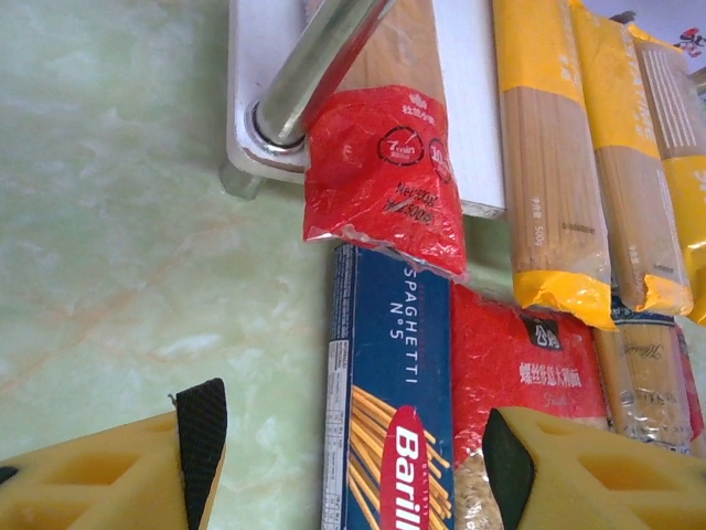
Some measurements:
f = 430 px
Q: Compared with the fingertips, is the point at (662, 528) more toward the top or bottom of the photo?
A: bottom
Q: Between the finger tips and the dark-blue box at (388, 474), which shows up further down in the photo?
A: the dark-blue box at (388, 474)
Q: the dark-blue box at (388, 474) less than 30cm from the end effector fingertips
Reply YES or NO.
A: YES
